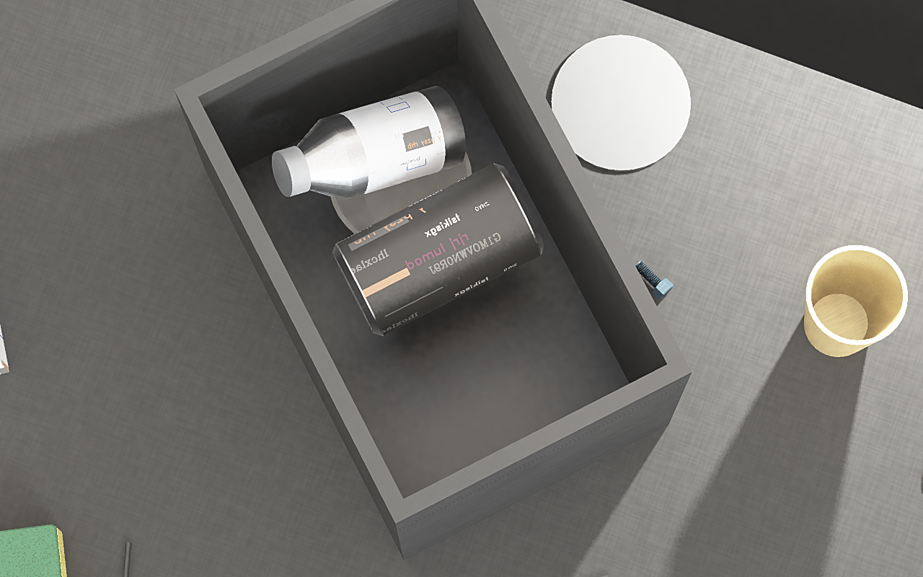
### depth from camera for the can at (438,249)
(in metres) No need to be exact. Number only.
1.9

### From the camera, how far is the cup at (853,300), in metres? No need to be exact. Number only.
2.0

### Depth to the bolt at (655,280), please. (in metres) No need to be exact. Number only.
2.0

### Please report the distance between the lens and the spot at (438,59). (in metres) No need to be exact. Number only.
2.0

